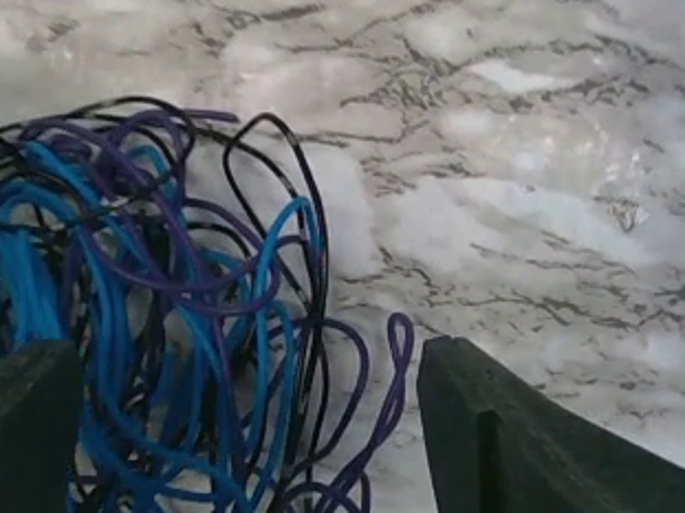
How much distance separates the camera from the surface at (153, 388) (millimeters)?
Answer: 185 millimeters
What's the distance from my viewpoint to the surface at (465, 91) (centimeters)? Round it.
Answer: 19 centimeters
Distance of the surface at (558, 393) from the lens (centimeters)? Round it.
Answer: 20 centimeters
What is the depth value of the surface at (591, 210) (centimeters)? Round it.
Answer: 19 centimeters
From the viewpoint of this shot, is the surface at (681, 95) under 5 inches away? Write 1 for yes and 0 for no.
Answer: 0
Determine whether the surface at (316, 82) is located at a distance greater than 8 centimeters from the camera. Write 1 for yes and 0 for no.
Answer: 1
